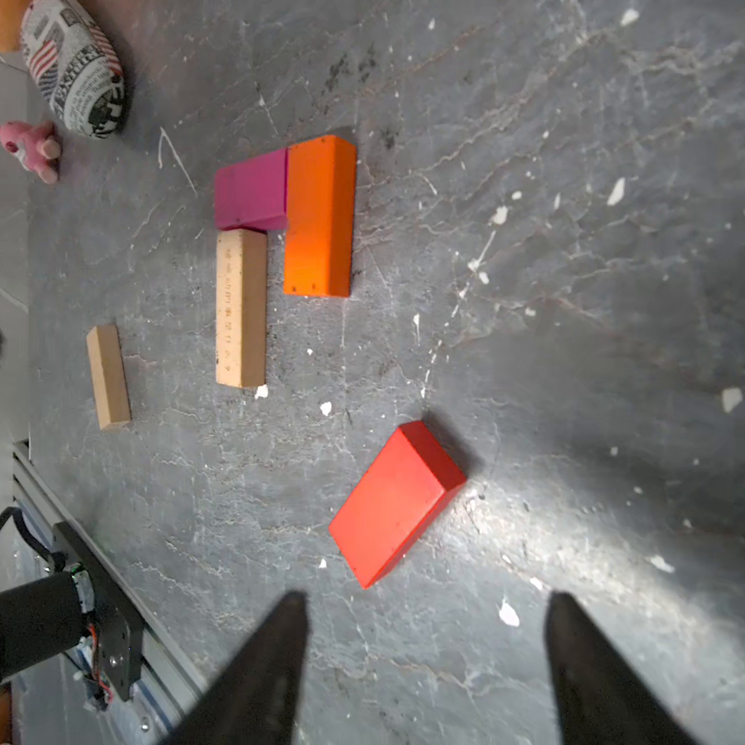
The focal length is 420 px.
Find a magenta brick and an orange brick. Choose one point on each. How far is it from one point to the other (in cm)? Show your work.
Magenta brick: pixel (250, 184), depth ≈ 20.0 cm
Orange brick: pixel (320, 184), depth ≈ 17.3 cm
Gap across the image ≈ 4.3 cm
Depth gap = 20.0 − 17.3 = 2.7 cm
Straight-line distance = √(gap across the image² + depth gap²) = √(4.3² + 2.7²) = 5.1 cm
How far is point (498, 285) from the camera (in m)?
0.145
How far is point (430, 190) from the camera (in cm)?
15.9
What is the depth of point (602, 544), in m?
0.128
